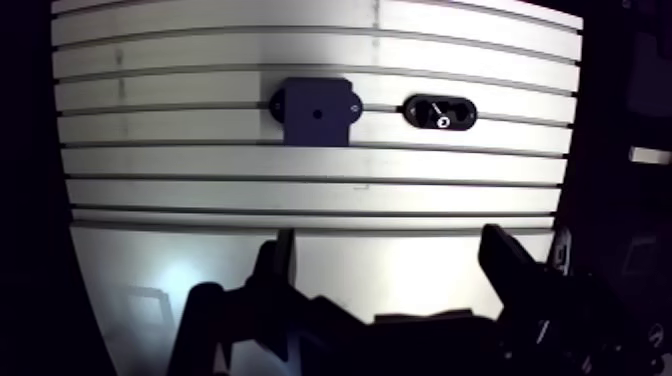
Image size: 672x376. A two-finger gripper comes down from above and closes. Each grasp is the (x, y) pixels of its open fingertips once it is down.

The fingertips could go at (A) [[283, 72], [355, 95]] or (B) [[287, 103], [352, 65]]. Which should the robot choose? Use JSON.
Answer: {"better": "A", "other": "finger_hits_object"}

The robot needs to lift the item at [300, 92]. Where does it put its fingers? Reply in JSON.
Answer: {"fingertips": [[279, 109], [355, 111]]}

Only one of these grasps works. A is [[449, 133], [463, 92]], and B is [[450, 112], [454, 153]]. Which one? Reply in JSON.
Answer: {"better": "A", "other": "finger_hits_object"}

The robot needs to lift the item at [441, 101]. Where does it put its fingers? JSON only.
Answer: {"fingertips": [[444, 93], [444, 134]]}

